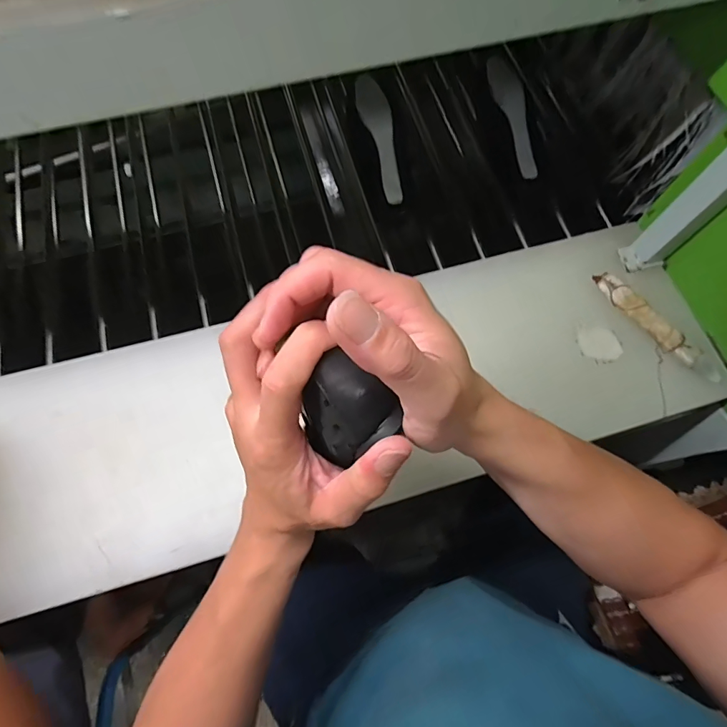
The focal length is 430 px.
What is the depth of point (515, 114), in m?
0.609
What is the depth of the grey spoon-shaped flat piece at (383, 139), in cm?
59.9
